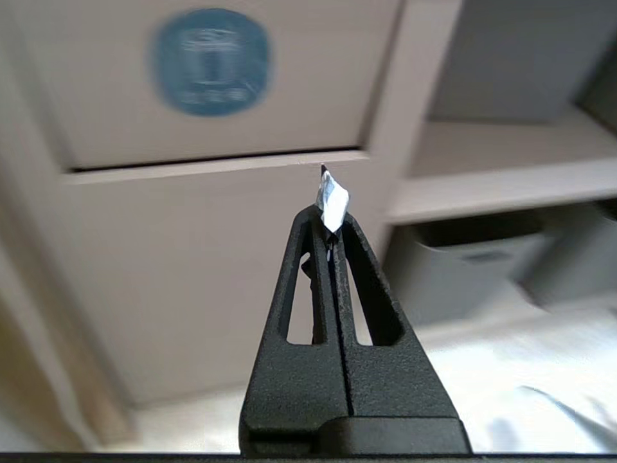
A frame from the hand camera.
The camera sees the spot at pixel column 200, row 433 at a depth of 73 centimeters.
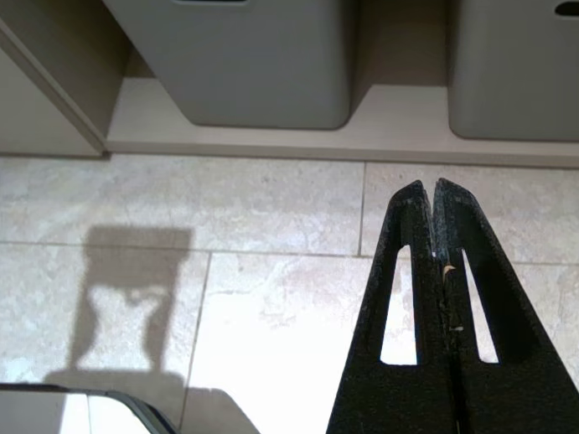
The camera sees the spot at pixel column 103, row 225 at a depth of 76 centimeters.
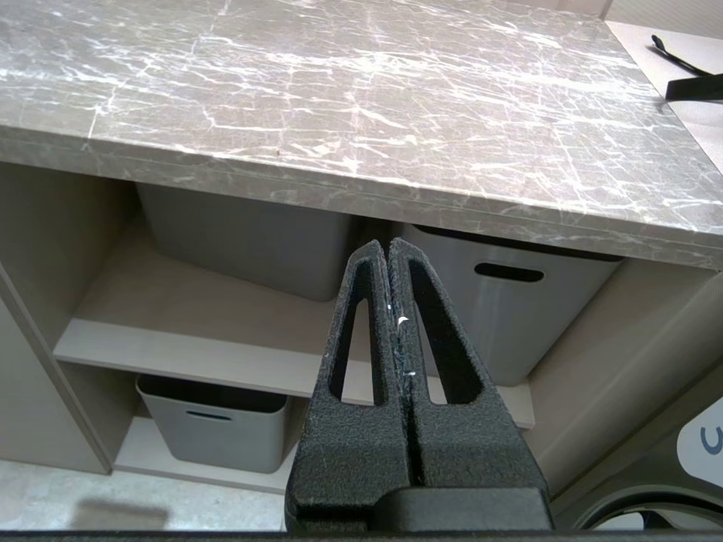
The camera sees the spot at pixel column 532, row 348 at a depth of 64 centimeters.
